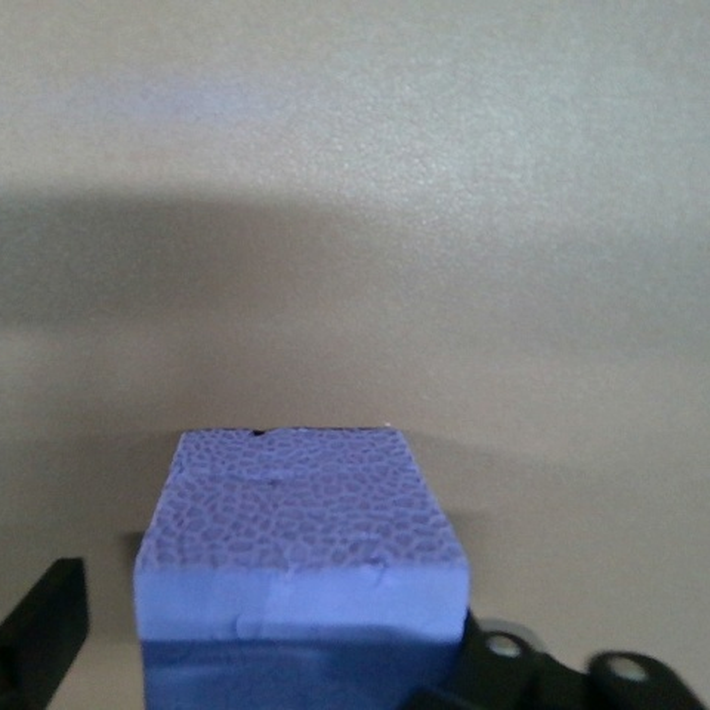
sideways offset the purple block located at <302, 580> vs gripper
Should be 0.5 in right.
